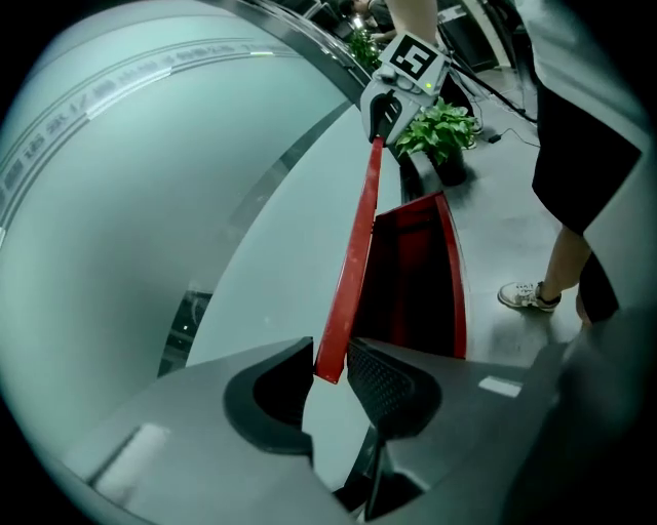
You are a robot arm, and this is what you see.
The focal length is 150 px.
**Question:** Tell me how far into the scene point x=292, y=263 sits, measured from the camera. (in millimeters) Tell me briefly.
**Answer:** The camera sees point x=292, y=263 at a depth of 317 mm.

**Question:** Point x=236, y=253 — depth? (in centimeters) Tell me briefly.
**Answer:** The range from the camera to point x=236, y=253 is 24.7 cm.

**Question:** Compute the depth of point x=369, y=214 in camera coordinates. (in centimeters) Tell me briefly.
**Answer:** Point x=369, y=214 is at a depth of 13.6 cm.

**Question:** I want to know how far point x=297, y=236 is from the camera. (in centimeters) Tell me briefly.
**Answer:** From where the picture was taken, point x=297, y=236 is about 33.5 cm away.

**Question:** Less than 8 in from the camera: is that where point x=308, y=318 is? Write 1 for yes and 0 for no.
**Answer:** 0

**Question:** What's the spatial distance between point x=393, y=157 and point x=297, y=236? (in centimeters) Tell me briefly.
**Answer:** Going straight from point x=393, y=157 to point x=297, y=236 covers 117.4 cm.

